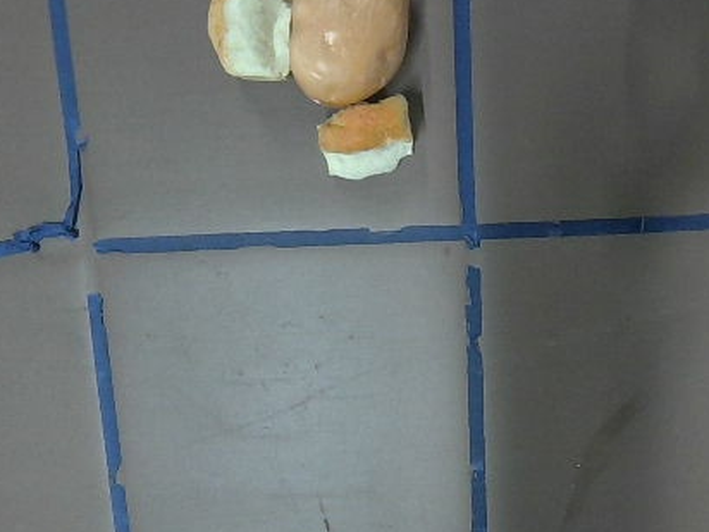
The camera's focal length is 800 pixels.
(1) does the surface at (2, 66) sit further than 110 centimetres away from the lens
Solution: no
(2) What distance separates the surface at (394, 419) from the camera? Report lengths in cm. Just the number.
Solution: 51.9
(3) Tell me the distance between the surface at (178, 142) and the surface at (525, 88). Report lengths in cm. Just the number.
Solution: 21.4
(4) Find the real distance, not the image one, between the surface at (394, 419) and the surface at (684, 436). Report lengths in cm. Just the number.
Solution: 19.0
